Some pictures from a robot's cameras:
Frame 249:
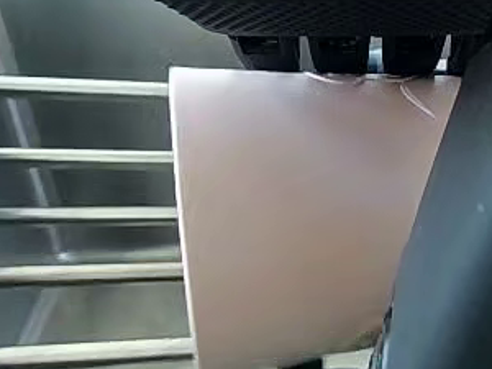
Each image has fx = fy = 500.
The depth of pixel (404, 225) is 3.7in.
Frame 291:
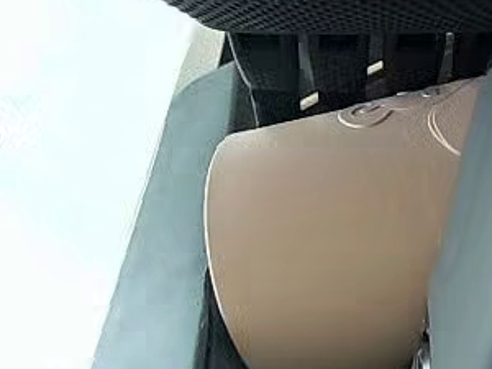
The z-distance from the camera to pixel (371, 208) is 3.4in.
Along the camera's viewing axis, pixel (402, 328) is 3.3in out.
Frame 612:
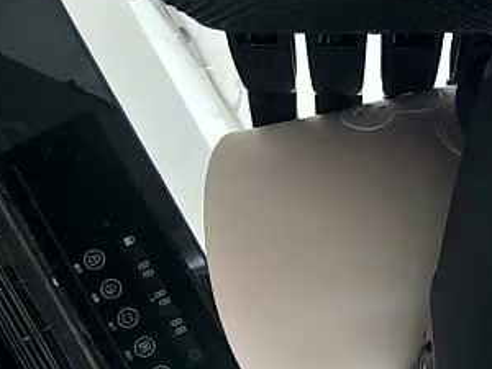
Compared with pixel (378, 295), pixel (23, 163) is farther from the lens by 12.5in.
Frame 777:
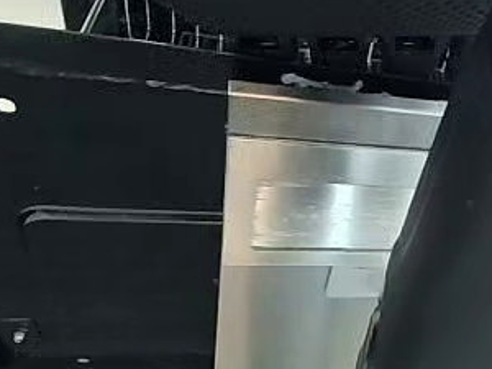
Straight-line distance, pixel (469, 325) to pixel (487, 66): 1.5in.
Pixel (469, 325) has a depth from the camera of 2.7in.
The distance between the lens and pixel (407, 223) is 3.1in.
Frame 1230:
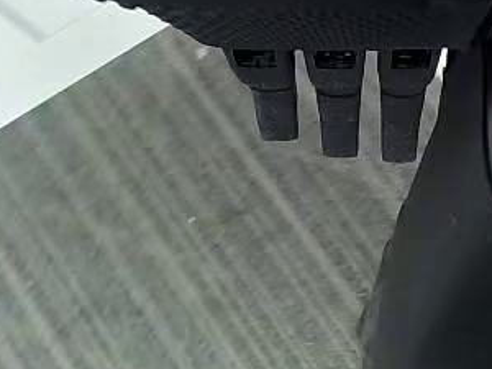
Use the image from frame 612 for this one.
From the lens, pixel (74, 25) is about 15.0in away.
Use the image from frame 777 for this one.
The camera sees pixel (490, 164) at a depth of 2.3in.
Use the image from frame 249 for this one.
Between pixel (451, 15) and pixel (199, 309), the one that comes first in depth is pixel (451, 15).
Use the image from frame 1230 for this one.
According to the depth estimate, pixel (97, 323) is 25.6in from the camera.
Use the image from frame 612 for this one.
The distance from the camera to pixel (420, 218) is 3.5in.
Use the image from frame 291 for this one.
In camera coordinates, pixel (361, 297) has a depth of 3.3in.
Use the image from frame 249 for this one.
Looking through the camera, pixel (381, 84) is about 4.1in away.
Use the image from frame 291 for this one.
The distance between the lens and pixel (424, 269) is 3.2in.
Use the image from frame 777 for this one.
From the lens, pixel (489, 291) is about 2.6in away.
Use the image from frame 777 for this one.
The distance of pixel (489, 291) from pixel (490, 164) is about 0.8in.
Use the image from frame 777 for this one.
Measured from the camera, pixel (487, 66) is 2.2in away.
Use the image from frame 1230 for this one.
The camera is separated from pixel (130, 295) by 25.5in.
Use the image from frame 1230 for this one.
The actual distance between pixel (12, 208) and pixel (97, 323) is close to 6.7in.
